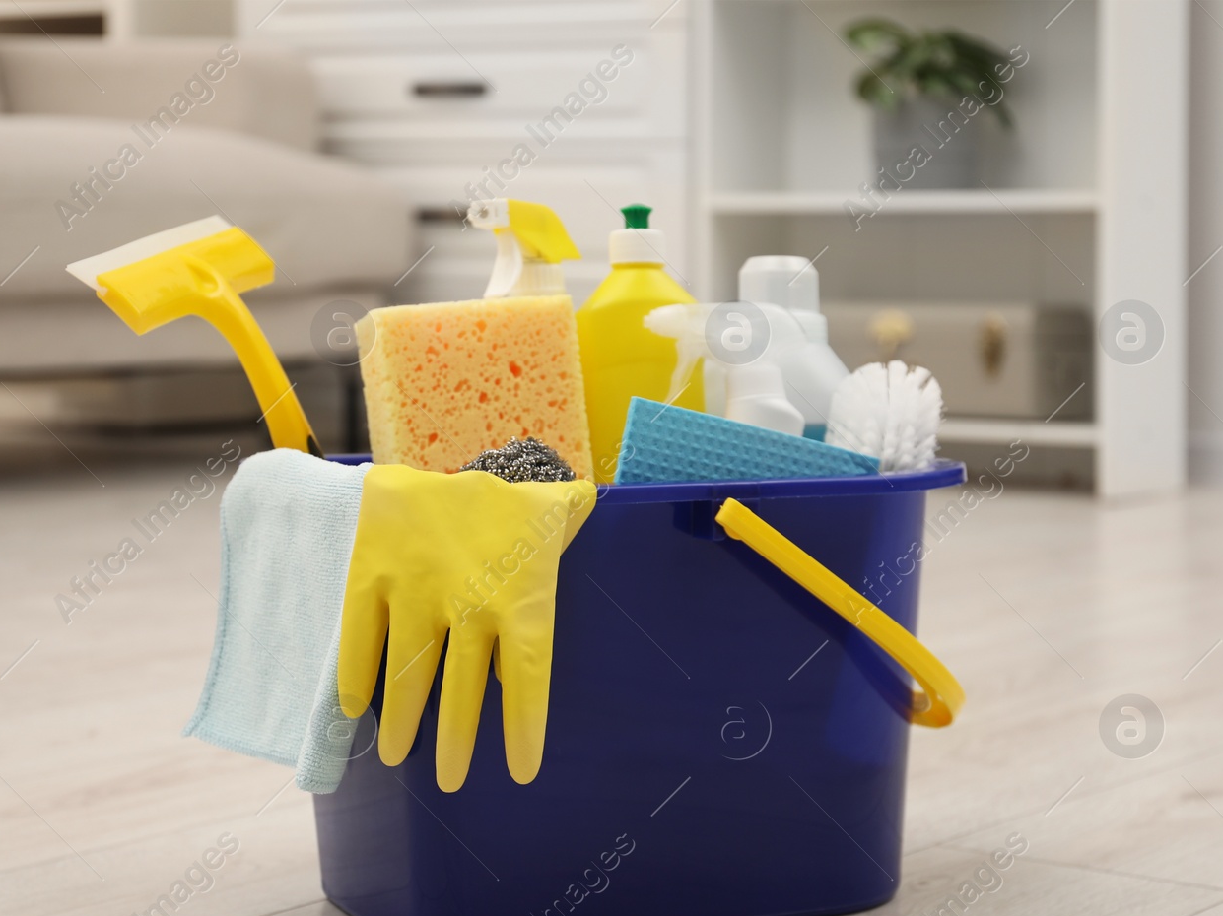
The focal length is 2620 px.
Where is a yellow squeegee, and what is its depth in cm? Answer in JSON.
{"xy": [207, 295], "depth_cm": 156.8}
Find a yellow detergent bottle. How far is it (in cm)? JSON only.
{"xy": [630, 339], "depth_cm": 162.0}
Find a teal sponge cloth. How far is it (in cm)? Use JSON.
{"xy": [721, 448], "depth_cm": 147.5}
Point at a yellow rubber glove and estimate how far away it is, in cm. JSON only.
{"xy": [456, 596], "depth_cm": 139.4}
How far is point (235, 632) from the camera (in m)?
1.545
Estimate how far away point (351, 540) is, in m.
1.423
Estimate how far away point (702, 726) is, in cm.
147.8
